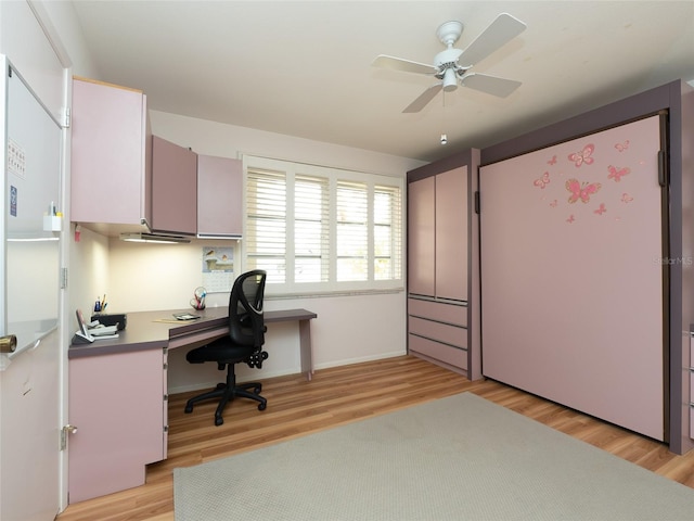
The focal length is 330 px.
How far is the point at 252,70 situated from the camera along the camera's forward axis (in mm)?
2467

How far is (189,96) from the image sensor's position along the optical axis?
112 inches

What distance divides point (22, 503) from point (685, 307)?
12.1 ft

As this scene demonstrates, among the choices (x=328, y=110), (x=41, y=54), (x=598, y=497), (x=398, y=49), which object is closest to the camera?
(x=41, y=54)

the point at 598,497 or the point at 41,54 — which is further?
the point at 598,497

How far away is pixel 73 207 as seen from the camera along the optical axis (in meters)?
1.79

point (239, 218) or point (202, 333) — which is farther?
point (239, 218)

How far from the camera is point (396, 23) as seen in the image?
1.97m

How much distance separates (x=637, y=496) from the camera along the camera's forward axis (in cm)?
179

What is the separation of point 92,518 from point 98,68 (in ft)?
9.41

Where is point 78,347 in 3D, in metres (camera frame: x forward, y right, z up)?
(1.73, -1.41, -0.46)

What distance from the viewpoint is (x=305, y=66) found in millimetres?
2422

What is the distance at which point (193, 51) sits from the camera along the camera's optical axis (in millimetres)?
2252

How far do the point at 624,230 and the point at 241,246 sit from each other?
3328 millimetres

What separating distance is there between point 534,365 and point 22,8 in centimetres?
397

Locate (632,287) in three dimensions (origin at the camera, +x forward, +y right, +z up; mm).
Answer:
(2395, 2074, -193)

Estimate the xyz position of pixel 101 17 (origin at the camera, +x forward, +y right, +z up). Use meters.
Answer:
(1.94, -1.45, 1.43)

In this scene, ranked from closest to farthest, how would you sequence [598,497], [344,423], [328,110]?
[598,497] → [344,423] → [328,110]

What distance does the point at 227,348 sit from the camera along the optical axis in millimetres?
2715

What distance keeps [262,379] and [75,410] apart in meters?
1.96

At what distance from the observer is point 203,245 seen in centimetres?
332

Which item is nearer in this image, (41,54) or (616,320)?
(41,54)

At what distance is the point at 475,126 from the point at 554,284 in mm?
1806
